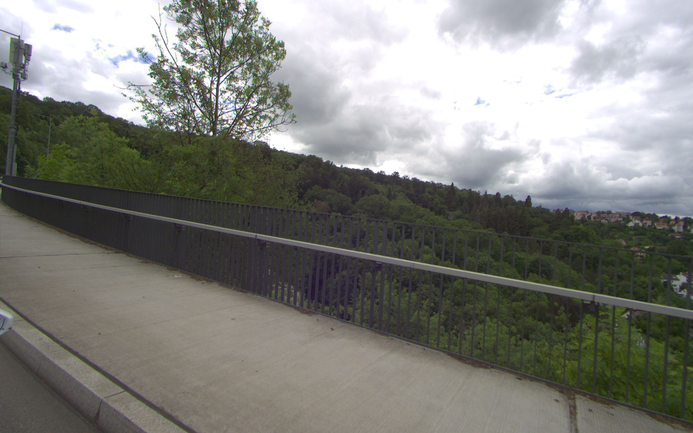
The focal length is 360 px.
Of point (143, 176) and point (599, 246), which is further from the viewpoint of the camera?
point (143, 176)

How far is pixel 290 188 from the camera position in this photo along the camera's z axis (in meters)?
12.1

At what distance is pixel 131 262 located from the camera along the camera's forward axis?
6777 mm

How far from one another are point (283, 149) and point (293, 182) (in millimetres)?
1156

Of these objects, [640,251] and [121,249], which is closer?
[640,251]

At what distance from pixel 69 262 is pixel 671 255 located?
26.9 ft

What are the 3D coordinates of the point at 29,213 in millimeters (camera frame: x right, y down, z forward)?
(-10981, -417, 12293)

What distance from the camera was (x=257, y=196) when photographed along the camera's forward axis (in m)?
12.2

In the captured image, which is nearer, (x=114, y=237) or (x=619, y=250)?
(x=619, y=250)

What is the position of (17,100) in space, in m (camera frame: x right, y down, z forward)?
(-20.92, -7.65, 22.57)

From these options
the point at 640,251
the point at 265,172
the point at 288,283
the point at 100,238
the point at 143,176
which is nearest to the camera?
the point at 640,251

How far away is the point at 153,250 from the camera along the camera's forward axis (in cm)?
699

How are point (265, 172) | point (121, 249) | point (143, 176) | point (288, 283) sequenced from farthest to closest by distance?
1. point (288, 283)
2. point (265, 172)
3. point (143, 176)
4. point (121, 249)

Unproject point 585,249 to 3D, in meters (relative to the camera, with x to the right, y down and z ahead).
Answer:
(2.17, 0.20, 3.25)

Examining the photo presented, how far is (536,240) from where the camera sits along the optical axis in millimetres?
3447

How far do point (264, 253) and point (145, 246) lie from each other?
3362 mm

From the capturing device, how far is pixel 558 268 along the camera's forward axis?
11.1ft

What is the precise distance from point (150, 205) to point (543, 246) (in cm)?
693

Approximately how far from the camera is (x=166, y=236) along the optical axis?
6734 millimetres

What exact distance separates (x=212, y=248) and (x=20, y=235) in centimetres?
603

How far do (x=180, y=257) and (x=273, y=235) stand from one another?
236 centimetres

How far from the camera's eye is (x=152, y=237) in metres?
7.08

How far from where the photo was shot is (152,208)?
7.07m
